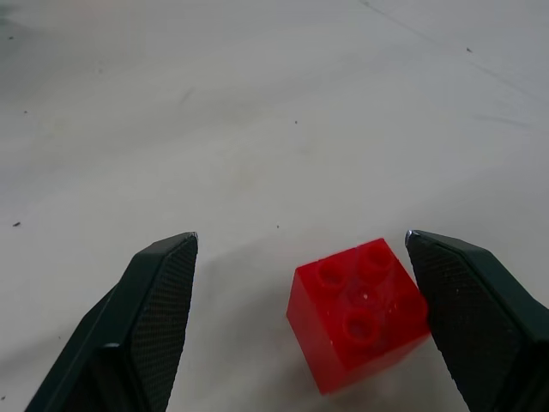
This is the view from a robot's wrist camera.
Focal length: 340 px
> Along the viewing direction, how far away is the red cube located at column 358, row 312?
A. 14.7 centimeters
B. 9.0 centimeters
B
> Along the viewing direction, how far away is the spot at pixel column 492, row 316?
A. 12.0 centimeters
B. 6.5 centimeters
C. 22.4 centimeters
B
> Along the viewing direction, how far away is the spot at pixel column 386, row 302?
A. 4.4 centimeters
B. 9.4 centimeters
B
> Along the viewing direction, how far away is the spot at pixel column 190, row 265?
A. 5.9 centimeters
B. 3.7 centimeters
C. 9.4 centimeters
C
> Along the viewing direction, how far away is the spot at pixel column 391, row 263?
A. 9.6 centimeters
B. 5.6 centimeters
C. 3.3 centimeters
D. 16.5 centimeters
A
